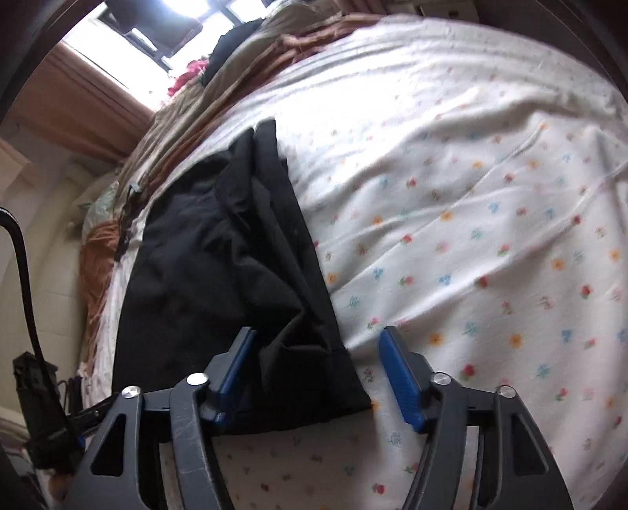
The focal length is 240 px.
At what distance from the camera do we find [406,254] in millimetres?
142

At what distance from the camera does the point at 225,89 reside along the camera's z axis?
66.1cm

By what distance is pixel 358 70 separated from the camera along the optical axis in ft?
0.970

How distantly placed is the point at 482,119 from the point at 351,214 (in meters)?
0.148

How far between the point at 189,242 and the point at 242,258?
7.7cm

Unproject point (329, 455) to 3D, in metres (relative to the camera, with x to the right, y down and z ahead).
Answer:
(0.007, 0.112, 0.115)

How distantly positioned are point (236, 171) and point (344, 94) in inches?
8.09

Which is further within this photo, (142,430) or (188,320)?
(188,320)

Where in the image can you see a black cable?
[23,274]

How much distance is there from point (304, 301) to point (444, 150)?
6.06 inches

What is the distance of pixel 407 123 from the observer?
18.6 cm

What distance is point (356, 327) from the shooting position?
14.0cm

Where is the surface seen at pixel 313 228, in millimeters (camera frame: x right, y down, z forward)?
(-3, -33, 193)

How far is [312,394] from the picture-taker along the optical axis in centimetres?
11.8

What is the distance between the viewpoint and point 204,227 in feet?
0.654

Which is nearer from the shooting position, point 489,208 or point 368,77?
point 489,208

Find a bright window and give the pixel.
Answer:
(116, 57)

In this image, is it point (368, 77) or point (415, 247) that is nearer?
point (415, 247)

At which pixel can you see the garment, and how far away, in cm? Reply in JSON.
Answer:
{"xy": [220, 255], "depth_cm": 18.1}

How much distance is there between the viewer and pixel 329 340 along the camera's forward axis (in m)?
0.128
